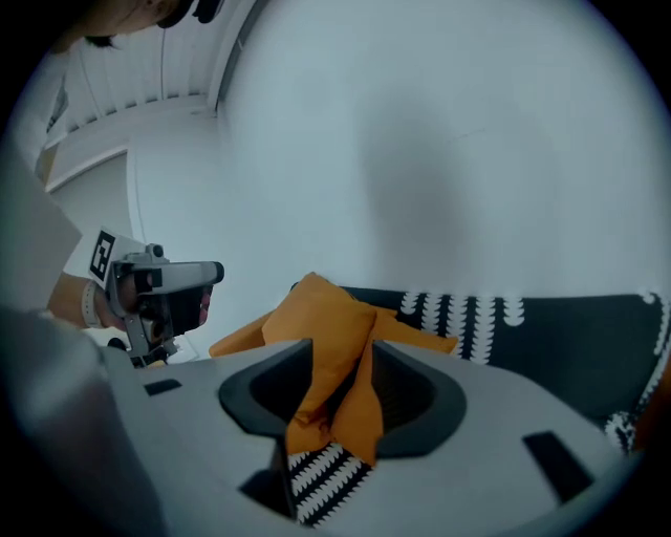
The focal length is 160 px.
- Need depth of the small cushion at pixel <331, 336> from the camera. [centimetres]
- 38.2 centimetres
- Is point <308, 197> less than 26 centimetres out from the lens? Return a boolean.
- false
- how far between the small cushion at pixel <331, 336> and point <320, 169>
[centimetres]
- 55.3 centimetres
- whether point <433, 164> is farther from the viewer than point <399, 202>
Return a boolean.
- false
- Would you say point <256, 194> sits under 200 centimetres away from the camera? Return a boolean.
- true
- In this picture, how far from the camera is point <298, 260> (centimetres)?
- 89.3 centimetres
- Does point <314, 267> appear deeper in the image than point <320, 169>? Return a boolean.
- true
- If you stretched a string from point <298, 260> straight to point <433, 164>, how long would it be (centimetres)?
- 77.8 centimetres
